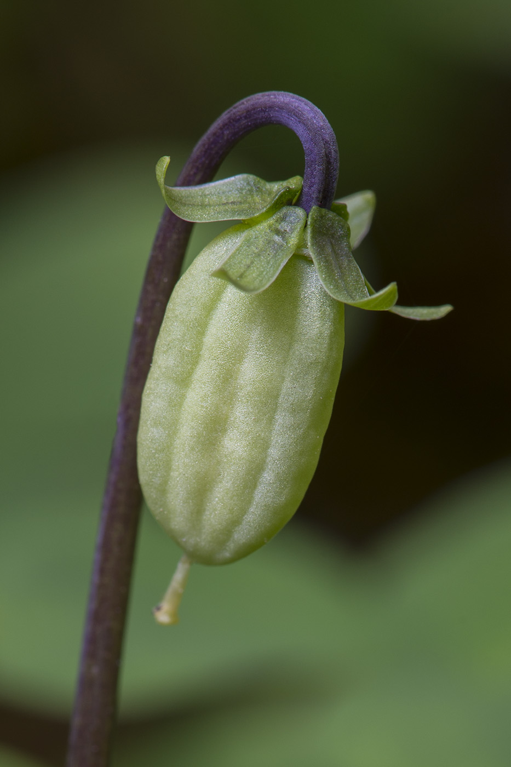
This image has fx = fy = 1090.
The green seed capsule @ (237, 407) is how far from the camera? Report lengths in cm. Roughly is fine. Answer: approx. 4 cm
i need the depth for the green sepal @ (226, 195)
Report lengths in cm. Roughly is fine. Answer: approx. 4 cm
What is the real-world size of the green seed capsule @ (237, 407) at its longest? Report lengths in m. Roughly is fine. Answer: approx. 0.01 m
